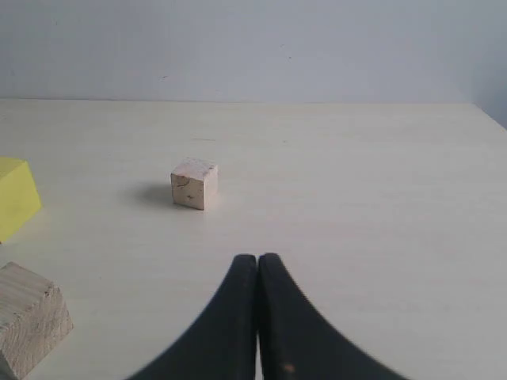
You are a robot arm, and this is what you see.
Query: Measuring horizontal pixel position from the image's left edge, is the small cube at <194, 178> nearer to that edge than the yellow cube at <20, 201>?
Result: No
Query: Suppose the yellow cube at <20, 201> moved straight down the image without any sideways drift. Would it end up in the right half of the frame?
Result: No
